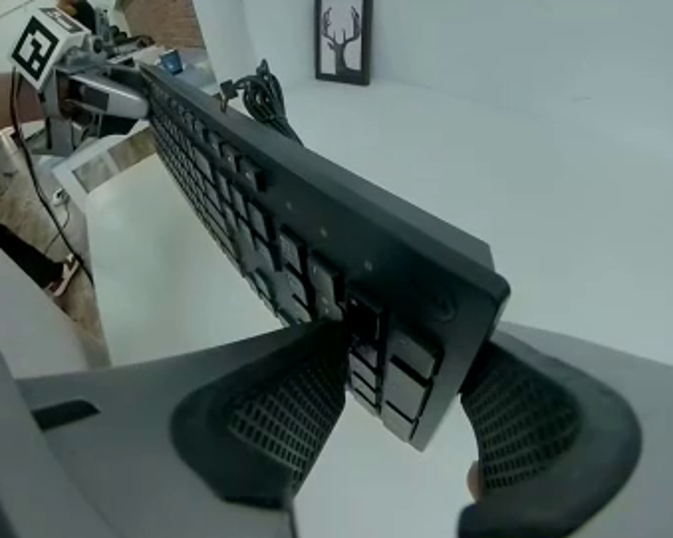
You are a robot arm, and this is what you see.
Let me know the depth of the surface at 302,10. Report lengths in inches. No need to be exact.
20 inches
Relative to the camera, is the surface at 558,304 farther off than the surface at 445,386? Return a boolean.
true
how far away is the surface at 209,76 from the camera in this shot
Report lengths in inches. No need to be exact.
35 inches
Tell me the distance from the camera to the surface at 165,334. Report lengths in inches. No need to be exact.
11 inches
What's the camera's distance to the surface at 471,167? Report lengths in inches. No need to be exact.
13 inches
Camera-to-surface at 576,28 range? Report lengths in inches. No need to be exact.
8 inches
